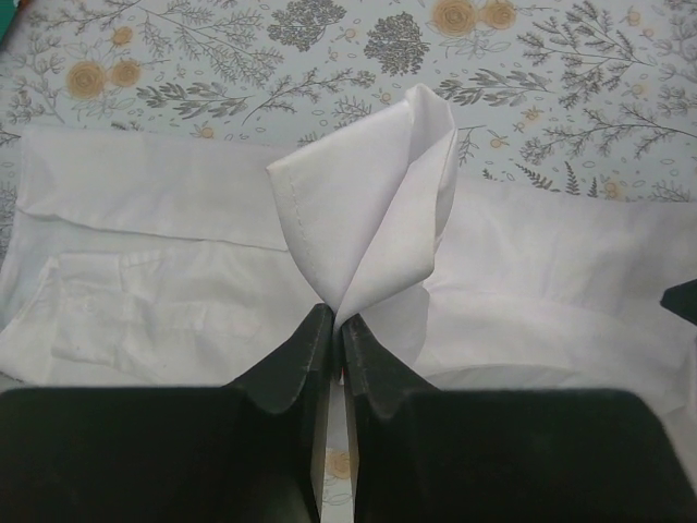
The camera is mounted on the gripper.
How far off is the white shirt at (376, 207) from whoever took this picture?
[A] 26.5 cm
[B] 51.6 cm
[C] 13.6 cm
C
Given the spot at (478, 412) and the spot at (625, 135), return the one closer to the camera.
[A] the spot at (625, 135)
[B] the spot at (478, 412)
B
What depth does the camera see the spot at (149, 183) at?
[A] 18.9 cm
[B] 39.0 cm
B
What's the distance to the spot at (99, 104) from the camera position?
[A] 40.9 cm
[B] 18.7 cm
A
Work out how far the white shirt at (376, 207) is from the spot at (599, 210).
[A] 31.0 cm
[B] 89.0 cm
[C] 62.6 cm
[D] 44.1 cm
A
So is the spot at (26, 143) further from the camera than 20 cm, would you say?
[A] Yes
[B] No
A
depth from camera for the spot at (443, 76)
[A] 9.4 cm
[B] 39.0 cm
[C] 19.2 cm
B
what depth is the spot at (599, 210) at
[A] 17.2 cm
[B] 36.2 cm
B
